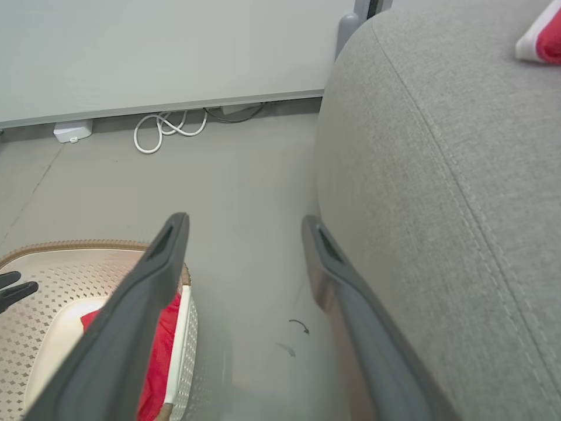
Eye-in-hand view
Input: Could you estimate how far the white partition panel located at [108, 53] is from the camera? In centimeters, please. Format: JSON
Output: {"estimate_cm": 56.9}
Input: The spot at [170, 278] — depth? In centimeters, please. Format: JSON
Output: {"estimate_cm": 8.2}
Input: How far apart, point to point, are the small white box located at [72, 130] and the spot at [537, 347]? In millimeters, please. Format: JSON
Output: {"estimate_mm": 935}
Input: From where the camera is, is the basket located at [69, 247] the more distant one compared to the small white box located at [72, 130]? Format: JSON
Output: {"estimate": false}
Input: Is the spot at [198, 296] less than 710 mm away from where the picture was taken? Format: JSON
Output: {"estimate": true}
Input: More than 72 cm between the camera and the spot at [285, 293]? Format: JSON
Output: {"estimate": false}
